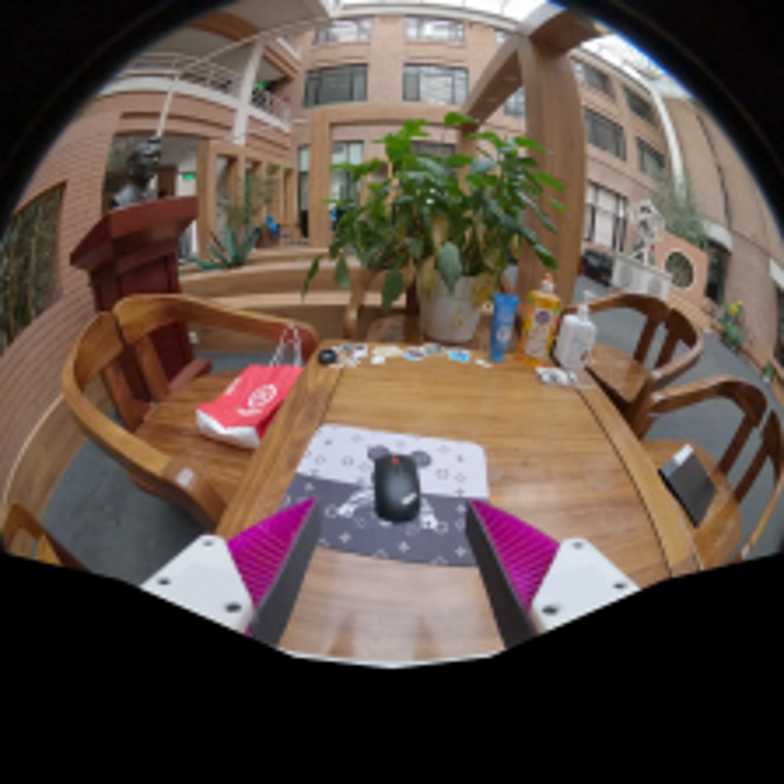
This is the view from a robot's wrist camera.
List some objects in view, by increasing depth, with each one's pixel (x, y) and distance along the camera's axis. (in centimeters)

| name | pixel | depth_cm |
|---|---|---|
| black computer mouse | [397, 498] | 33.6 |
| gray mouse pad | [334, 470] | 39.8 |
| blue tube | [505, 306] | 62.7 |
| wooden chair | [159, 446] | 62.8 |
| white pump bottle | [575, 344] | 64.3 |
| orange bottle | [537, 341] | 65.1 |
| red shopping bag | [246, 407] | 72.9 |
| potted green plant | [446, 229] | 93.7 |
| wooden chair | [621, 376] | 102.8 |

